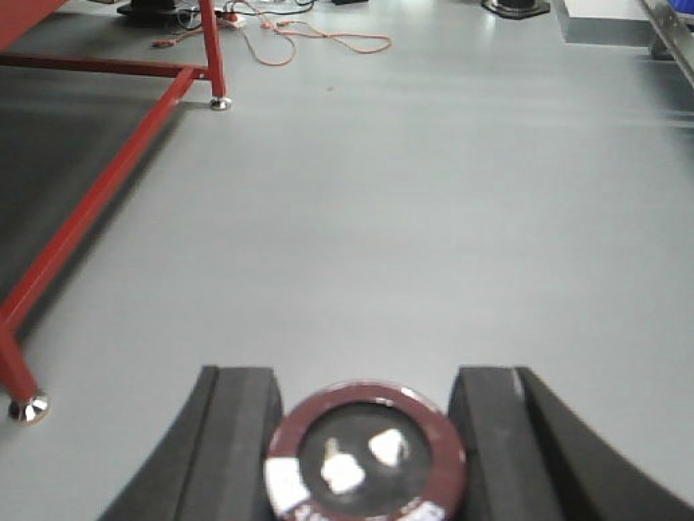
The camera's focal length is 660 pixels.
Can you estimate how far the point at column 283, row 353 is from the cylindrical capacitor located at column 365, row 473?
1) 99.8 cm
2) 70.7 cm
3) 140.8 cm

3

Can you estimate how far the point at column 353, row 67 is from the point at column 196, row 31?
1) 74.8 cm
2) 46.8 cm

1

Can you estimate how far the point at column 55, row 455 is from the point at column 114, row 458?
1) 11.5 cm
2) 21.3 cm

1

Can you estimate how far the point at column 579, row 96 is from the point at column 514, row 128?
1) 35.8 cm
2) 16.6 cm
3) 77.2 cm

1

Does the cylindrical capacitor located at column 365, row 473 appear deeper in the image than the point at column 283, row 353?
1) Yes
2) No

2

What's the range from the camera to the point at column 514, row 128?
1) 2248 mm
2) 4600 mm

1

